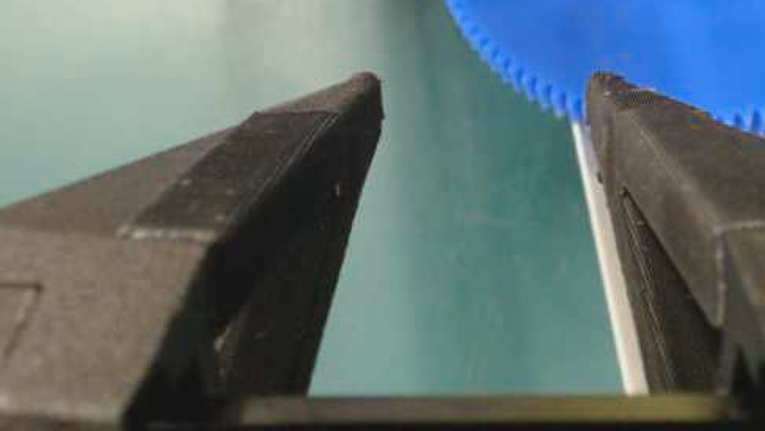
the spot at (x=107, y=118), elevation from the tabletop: 0 mm.
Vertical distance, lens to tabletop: 306 mm.
